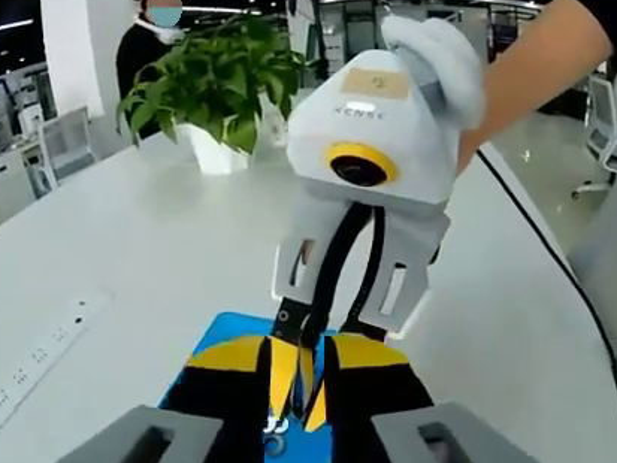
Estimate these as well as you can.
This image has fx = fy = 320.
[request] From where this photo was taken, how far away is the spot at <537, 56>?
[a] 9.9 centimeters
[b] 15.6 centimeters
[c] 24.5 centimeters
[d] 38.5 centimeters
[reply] b
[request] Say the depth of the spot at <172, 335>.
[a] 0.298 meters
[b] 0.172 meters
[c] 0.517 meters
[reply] a
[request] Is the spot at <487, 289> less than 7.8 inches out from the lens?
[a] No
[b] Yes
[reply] a
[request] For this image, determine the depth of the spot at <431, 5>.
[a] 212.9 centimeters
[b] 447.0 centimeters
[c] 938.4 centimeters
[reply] b
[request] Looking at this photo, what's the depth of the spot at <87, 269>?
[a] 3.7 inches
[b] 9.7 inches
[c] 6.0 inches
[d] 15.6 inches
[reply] d
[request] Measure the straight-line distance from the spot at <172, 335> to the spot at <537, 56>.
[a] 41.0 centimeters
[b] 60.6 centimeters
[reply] a
